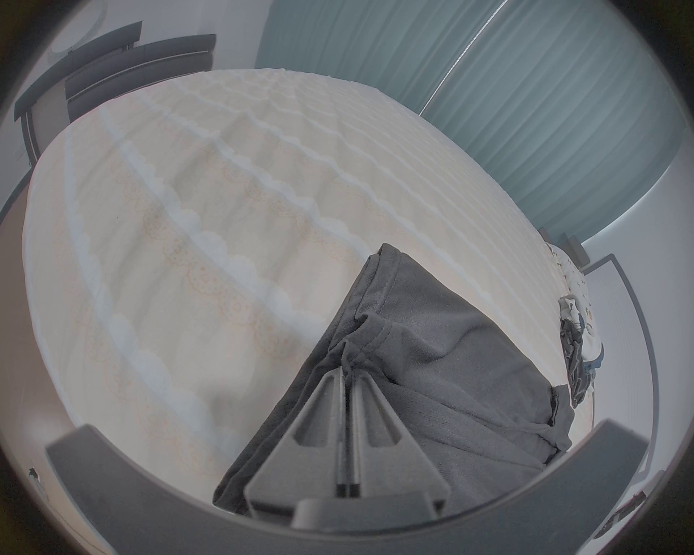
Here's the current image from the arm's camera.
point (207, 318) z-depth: 87 millimeters.
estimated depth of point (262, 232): 124 millimeters.
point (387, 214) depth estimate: 192 millimeters.
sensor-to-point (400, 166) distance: 270 millimeters.
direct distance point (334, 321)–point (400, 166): 277 millimeters.
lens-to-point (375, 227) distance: 173 millimeters.
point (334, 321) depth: 114 millimeters.
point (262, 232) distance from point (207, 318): 68 millimeters.
